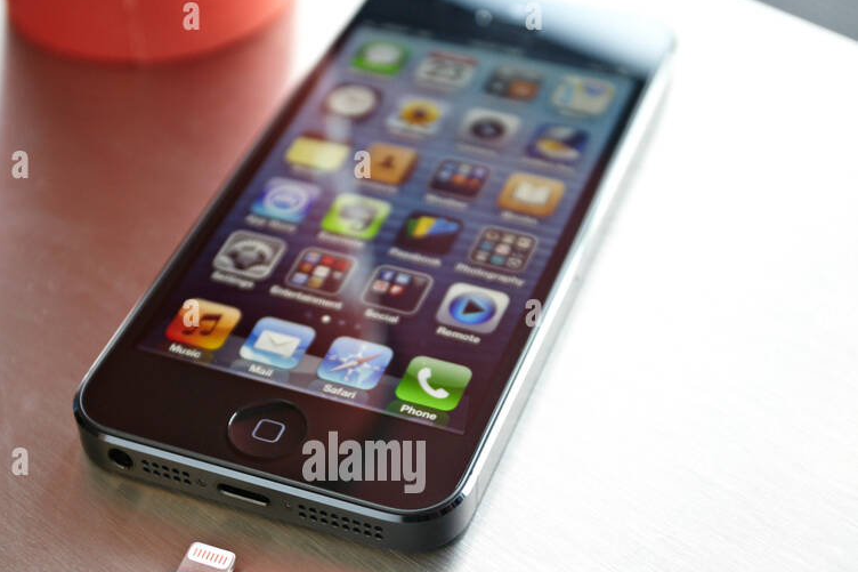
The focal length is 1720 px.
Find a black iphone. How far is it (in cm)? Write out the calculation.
Location: (385, 267)
Edges: (199, 496), (593, 10)
Apparent size = √((593 - 199)² + (496 - 10)²) = 626 px
Actual size ≈ 10.4 cm
Depth = focal length · actual size / apparent size = 1720 · 10.4 / 626 = 28.6 cm
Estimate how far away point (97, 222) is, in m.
0.305
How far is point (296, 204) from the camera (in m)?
0.295
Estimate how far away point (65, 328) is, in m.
0.291
